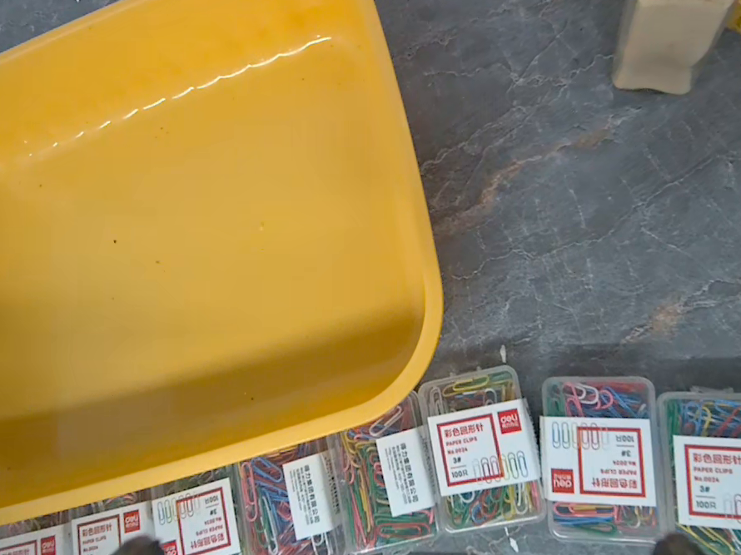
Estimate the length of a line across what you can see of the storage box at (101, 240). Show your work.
Physical size: about 25.4 cm
Edge pixels: (42, 35), (171, 481)
Apparent size = sqrt((171 - 42)^2 + (481 - 35)^2) = 464 px
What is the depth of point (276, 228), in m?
0.35
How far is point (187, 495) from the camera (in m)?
0.30
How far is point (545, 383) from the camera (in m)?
0.28
